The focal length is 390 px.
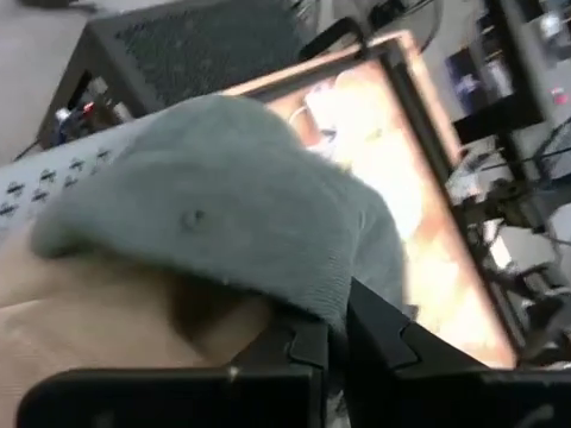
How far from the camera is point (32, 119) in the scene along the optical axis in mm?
1078

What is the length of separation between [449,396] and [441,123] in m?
0.899

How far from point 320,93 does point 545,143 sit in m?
0.824

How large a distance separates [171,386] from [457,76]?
3.549 meters

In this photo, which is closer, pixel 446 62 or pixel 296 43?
pixel 296 43

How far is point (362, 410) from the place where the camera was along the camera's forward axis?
0.076 m

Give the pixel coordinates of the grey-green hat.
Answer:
(205, 203)

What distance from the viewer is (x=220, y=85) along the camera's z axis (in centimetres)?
81.7

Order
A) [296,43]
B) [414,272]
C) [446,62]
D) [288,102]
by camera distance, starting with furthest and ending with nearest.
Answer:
[446,62]
[296,43]
[414,272]
[288,102]

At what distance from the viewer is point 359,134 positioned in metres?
0.641

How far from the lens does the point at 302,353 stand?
0.062 m

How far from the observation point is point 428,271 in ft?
2.263

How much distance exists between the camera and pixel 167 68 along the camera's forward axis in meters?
0.743

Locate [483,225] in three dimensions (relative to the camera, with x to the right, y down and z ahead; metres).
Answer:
(0.420, 0.024, 0.806)

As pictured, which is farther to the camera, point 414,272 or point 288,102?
point 414,272

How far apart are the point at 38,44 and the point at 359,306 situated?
1383 millimetres

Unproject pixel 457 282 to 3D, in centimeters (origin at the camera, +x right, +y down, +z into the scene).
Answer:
(33.9, 13.5, 75.1)

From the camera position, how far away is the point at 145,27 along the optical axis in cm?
73.0
